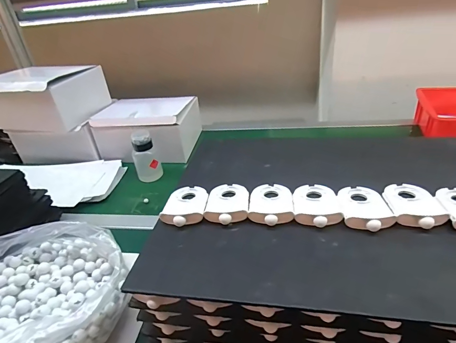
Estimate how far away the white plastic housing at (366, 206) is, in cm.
40.5
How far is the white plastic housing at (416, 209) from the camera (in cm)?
40.2
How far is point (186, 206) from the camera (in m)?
0.440
